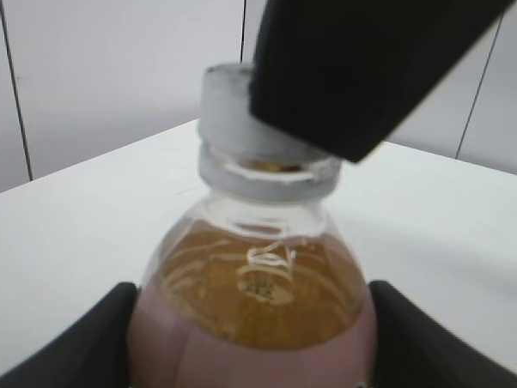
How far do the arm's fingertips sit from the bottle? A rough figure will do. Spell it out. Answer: thirty-five millimetres
